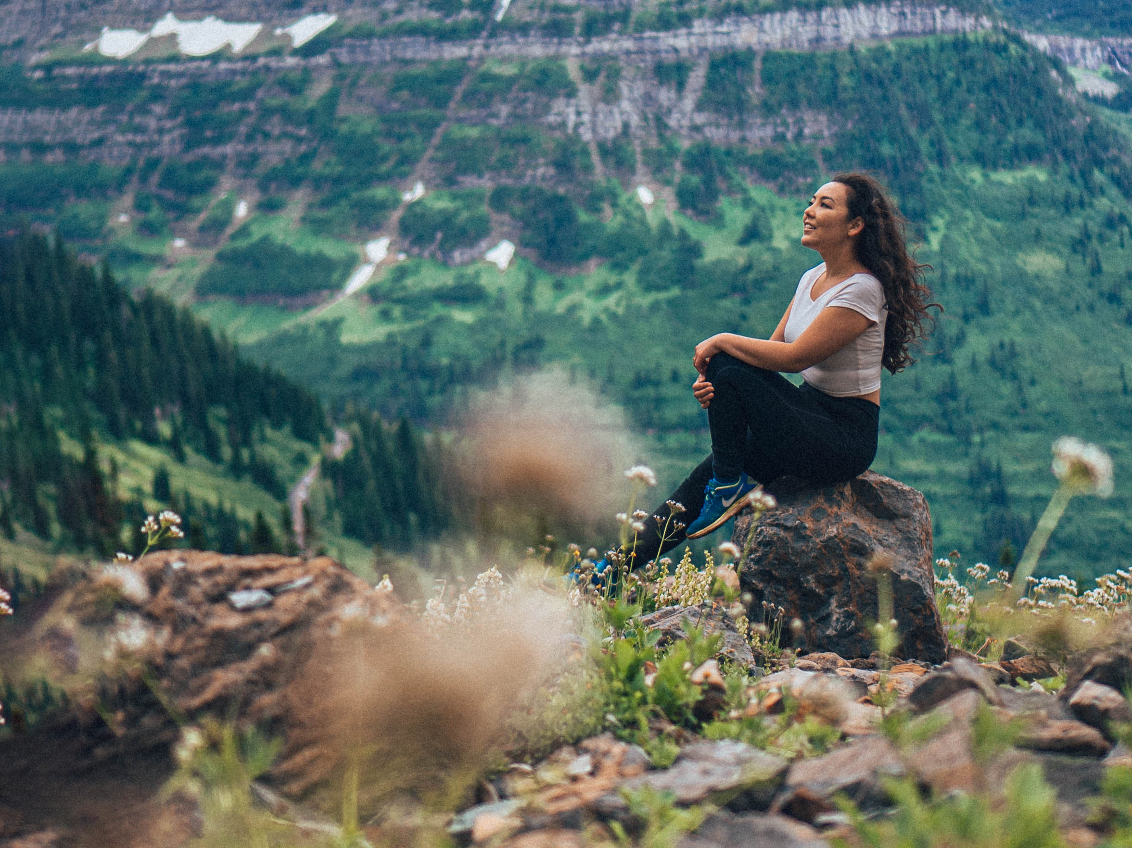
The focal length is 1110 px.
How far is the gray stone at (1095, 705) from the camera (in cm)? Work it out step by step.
Edges: (1073, 690), (1128, 721)
Actual span ≈ 30.2 cm
Span in pixels = √((1128 - 1073)² + (721 - 690)²) = 63 px
Distance from the camera = focal length × actual span / span in pixels = 1110 × 30.2 / 63 = 532.1 cm
